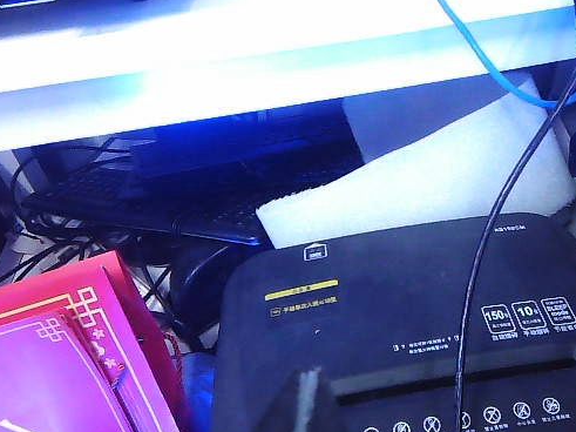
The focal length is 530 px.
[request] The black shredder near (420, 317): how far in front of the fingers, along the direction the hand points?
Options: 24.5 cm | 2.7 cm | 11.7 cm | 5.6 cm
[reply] 24.5 cm
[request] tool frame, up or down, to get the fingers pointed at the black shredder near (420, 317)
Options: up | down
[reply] down
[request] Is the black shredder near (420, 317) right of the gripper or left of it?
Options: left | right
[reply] right
